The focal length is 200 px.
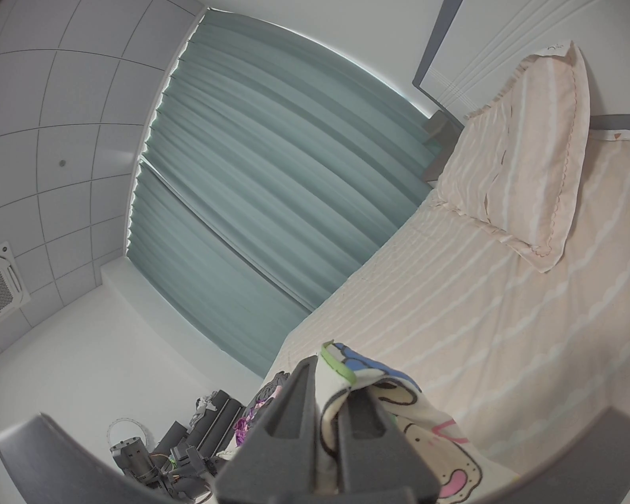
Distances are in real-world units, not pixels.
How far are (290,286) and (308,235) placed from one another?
517mm

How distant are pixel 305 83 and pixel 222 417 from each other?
3352mm

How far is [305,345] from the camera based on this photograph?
1104 millimetres

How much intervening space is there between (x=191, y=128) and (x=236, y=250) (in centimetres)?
119.8

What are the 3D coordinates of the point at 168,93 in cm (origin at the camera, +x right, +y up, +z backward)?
(-144.2, 155.0, -143.1)

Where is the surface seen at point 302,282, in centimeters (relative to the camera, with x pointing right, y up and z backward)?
(-11.2, -26.6, -176.8)

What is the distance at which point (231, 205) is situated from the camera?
1669mm

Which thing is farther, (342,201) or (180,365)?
(180,365)

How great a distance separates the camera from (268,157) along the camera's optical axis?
1.45m

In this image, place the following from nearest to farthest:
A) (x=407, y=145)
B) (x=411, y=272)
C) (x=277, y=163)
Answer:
(x=411, y=272), (x=407, y=145), (x=277, y=163)

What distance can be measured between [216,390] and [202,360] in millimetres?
435

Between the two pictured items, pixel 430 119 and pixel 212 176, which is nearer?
pixel 430 119

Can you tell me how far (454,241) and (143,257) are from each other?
3301 millimetres

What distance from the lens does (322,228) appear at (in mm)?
1552

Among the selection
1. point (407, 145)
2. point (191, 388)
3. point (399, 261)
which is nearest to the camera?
point (399, 261)

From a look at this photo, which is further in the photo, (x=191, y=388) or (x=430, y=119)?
(x=191, y=388)

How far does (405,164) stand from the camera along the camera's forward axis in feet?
4.13

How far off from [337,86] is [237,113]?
2.596ft

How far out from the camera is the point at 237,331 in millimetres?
2275

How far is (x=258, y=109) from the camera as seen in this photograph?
1330 millimetres

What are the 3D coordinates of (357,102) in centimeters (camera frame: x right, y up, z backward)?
(28.6, 101.6, -118.2)

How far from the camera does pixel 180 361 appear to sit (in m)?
2.16

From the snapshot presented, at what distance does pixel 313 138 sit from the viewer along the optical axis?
133.4cm
